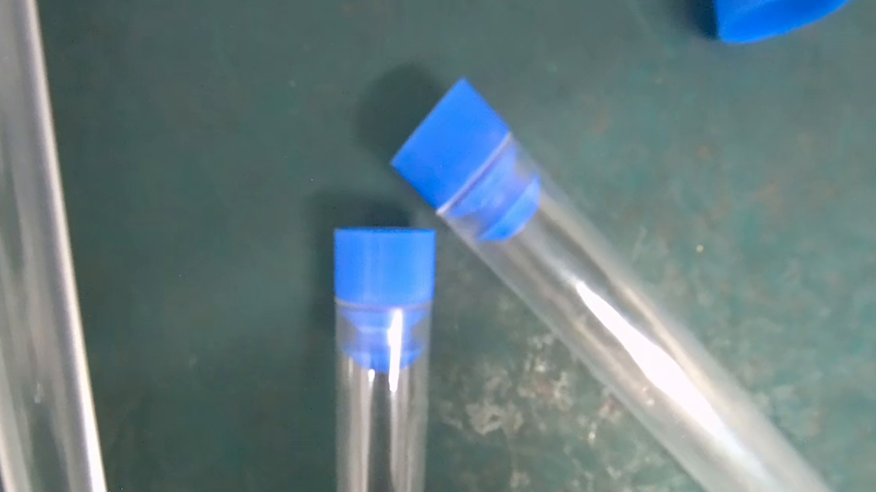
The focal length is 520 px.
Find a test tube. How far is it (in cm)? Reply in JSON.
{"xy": [464, 159], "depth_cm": 7.9}
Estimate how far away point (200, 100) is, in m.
0.080
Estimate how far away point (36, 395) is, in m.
0.086
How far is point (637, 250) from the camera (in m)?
0.085
